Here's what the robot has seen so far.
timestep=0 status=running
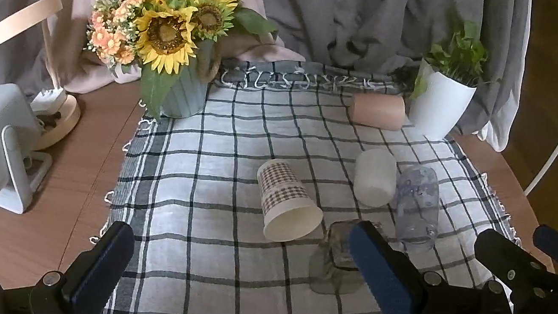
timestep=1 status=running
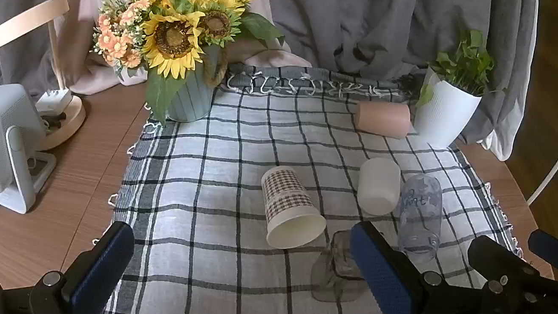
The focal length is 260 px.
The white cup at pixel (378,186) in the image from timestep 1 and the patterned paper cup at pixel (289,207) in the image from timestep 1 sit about 0.139 m from each other.
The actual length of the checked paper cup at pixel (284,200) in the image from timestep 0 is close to 0.102 m.
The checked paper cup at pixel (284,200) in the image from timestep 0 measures 0.060 m across.
